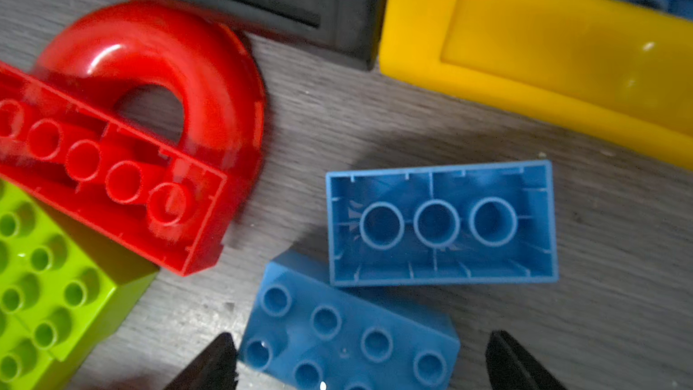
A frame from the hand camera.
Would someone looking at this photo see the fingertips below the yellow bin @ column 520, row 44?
Yes.

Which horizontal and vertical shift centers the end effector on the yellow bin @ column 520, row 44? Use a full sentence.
Pointing the fingers straight at the yellow bin @ column 520, row 44 calls for a shift of 3.6 cm to the right and 8.1 cm up.

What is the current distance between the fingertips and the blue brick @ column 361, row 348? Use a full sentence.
The gap between the jaw tips and the blue brick @ column 361, row 348 is about 0.7 cm.

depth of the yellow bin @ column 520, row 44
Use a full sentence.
The depth of the yellow bin @ column 520, row 44 is 6.9 cm.

